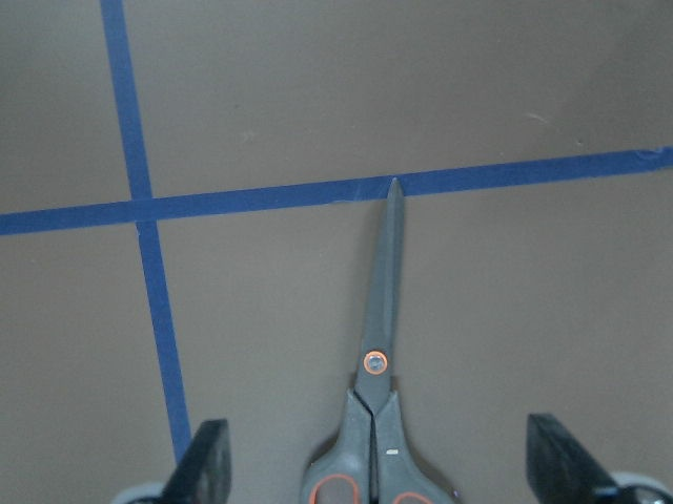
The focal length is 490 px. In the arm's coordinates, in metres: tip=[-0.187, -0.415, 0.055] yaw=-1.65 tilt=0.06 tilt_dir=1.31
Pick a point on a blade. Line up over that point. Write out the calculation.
Blade: pixel (372, 387)
Going straight down, the gripper lands at: (374, 371)
Error right in the image ≈ 0.000 m
Error up in the image ≈ -0.009 m
Image right, in the arm's axes = (cos(yaw), sin(yaw)) = (cos(-1.65), sin(-1.65)) = (-0.079, -0.997)
Image up, in the arm's axes = (-sin(yaw), cos(yaw)) = (0.997, -0.079)
Move = error right × image right + error up × image up = 0.000 × (-0.079, -0.997) + (-0.009) × (0.997, -0.079) = (-0.009, 0.001) m
Target = tip + move = (-0.187, -0.415) + (-0.009, 0.001) = (-0.196, -0.414) m
Distance to move = √((-0.009)² + 0.001²) = 0.009 m
Lined up before the move (within 0.02 m)? 0.009 < 0.02, so yes
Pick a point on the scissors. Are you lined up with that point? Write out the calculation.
Scissors: pixel (368, 462)
Going straight down, the gripper lands at: (374, 371)
Error right in the image ≈ -0.003 m
Error up in the image ≈ -0.044 m
Image right, in the arm's axes = (cos(yaw), sin(yaw)) = (cos(-1.65), sin(-1.65)) = (-0.079, -0.997)
Image up, in the arm's axes = (-sin(yaw), cos(yaw)) = (0.997, -0.079)
Move = error right × image right + error up × image up = -0.003 × (-0.079, -0.997) + (-0.044) × (0.997, -0.079) = (-0.044, 0.006) m
Target = tip + move = (-0.187, -0.415) + (-0.044, 0.006) = (-0.231, -0.409) m
Distance to move = √((-0.044)² + 0.006²) = 0.044 m
Lined up (within 0.02 m)? 0.044 ≥ 0.02, so no
